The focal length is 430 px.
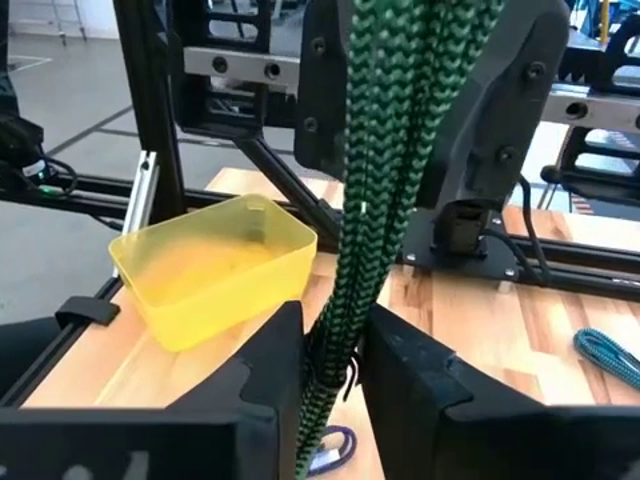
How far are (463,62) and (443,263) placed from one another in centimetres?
44.6

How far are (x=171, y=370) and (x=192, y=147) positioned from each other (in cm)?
243.6

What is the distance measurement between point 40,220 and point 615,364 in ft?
7.164

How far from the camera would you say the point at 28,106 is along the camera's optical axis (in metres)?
3.137

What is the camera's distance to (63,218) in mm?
1939

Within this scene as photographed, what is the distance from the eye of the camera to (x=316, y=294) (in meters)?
0.473

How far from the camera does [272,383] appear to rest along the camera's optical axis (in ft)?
0.209

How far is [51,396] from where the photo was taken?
1.143ft

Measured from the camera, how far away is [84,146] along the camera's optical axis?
8.767 feet

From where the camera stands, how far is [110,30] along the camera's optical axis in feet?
15.074

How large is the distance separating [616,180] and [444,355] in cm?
12.0

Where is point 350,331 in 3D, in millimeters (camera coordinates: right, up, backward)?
(6, -20, -93)

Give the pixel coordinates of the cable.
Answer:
(383, 174)

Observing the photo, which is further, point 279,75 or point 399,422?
point 279,75

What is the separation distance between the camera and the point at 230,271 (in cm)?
49.4

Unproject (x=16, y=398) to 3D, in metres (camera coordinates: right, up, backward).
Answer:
(-0.258, -0.135, -0.345)

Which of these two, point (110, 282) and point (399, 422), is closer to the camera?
point (399, 422)

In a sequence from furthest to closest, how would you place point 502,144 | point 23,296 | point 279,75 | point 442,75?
1. point 23,296
2. point 279,75
3. point 502,144
4. point 442,75
